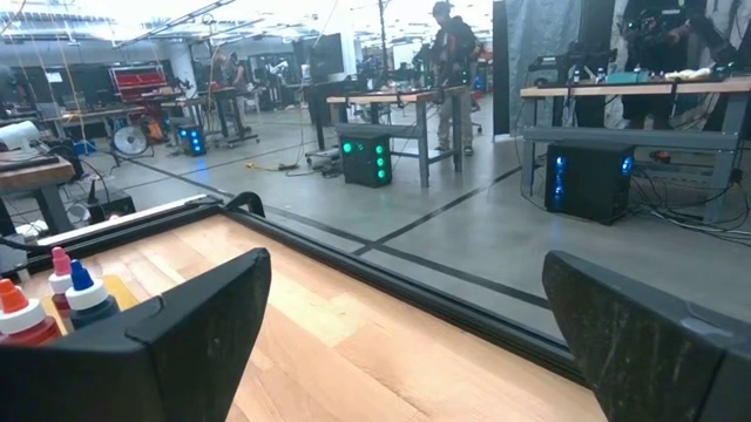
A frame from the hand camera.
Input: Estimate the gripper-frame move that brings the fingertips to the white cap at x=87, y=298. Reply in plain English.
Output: Roughly 26 cm left, 13 cm down and 18 cm forward.
